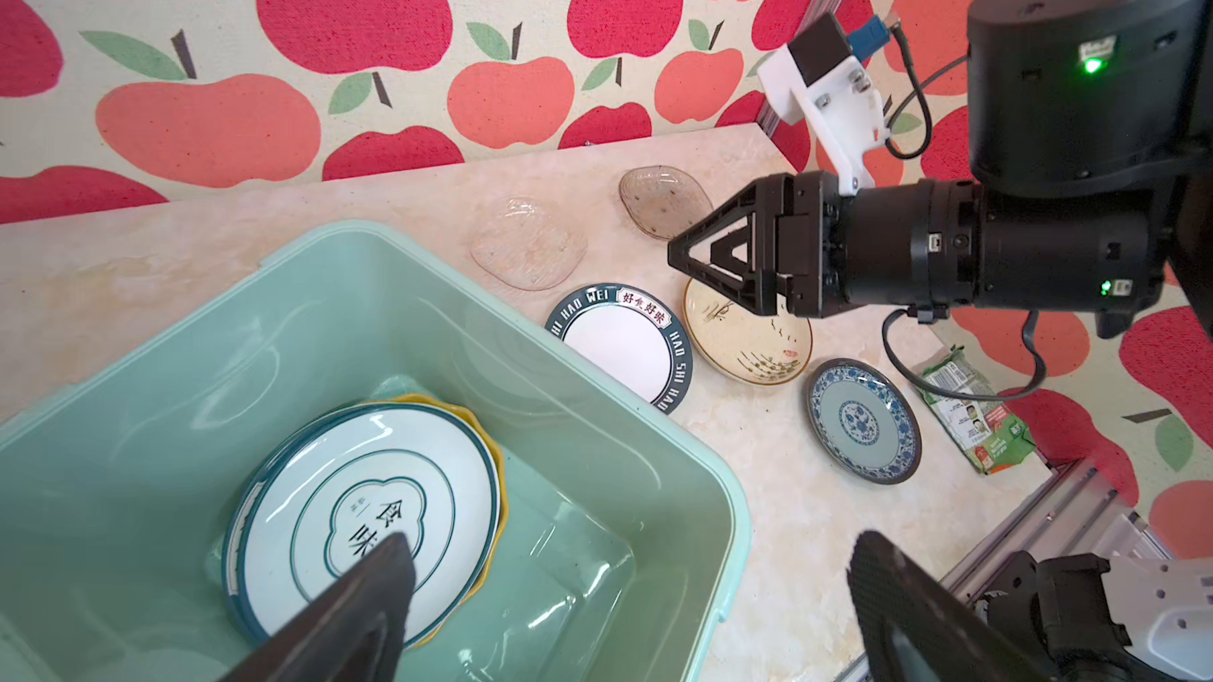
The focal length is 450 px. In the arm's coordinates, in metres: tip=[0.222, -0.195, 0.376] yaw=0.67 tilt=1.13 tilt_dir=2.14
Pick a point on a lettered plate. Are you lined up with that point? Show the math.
Lettered plate: pixel (386, 467)
Where the gripper would land if it went straight down: (539, 638)
Gap right in the picture ≈ -0.145 m
Gap up in the picture ≈ 0.113 m
Picture right, in the arm's axes = (cos(yaw), sin(yaw)) = (cos(0.67), sin(0.67)) = (0.784, 0.621)
Picture up, in the arm's axes = (-sin(yaw), cos(yaw)) = (-0.621, 0.784)
Move = gap right × picture right + gap up × picture up = -0.145 × (0.784, 0.621) + 0.113 × (-0.621, 0.784) = (-0.184, -0.001) m
Goal = tip + move = (0.222, -0.195) + (-0.184, -0.001) = (0.038, -0.196) m
Distance to move = √((-0.184)² + (-0.001)²) = 0.184 m
Lined up (within 0.02 m)? 0.184 ≥ 0.02, so no
